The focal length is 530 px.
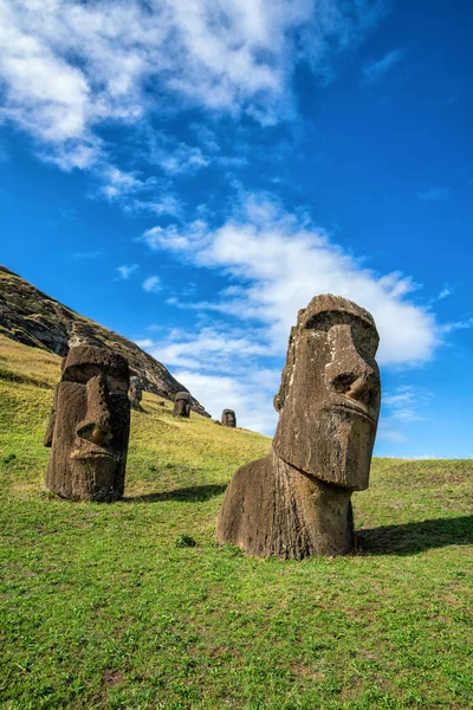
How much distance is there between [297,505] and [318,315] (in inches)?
136

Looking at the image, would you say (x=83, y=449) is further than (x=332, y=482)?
Yes

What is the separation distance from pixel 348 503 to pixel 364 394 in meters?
2.13

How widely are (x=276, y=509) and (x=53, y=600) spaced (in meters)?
3.89

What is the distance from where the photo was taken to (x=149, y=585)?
8.18 meters

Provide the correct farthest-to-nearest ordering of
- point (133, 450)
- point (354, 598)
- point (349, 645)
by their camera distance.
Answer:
point (133, 450) → point (354, 598) → point (349, 645)

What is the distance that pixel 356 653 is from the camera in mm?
5988

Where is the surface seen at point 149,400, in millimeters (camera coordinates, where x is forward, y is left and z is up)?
(59094, 9618, -5038)

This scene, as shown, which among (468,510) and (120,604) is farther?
(468,510)

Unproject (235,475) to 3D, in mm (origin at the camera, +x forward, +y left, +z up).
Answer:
(10969, 12, -2465)

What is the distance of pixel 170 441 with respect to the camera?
28.6 meters

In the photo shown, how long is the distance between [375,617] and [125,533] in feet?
20.9

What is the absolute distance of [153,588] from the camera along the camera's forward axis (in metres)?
7.99

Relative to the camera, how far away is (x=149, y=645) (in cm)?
627

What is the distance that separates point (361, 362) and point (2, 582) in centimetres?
672

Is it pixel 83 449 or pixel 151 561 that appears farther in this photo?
pixel 83 449

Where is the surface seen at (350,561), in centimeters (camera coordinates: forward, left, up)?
(897, -192, -347)

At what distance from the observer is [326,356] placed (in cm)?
967

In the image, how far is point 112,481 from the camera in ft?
49.1

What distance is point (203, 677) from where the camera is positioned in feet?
18.8

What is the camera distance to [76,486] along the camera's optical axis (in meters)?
14.6

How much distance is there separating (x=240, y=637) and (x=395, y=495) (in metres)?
10.4

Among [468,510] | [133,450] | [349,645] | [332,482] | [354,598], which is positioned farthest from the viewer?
[133,450]
